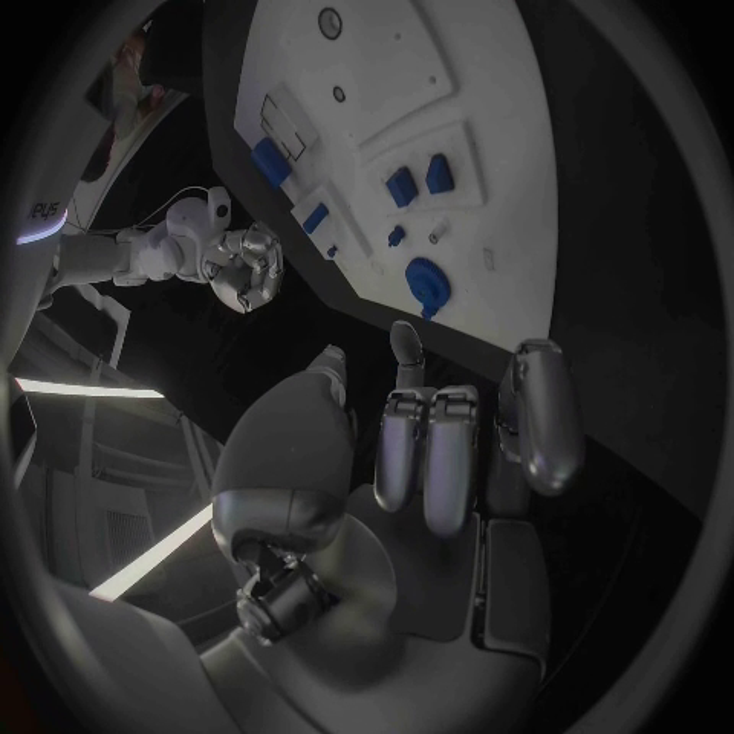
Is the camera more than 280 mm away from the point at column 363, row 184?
No

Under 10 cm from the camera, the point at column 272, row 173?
No

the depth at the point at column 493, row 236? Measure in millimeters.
Roughly 139 mm

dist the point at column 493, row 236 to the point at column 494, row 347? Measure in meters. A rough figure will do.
Roughly 0.14 m

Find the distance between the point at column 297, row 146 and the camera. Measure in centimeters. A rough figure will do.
Roughly 17 cm

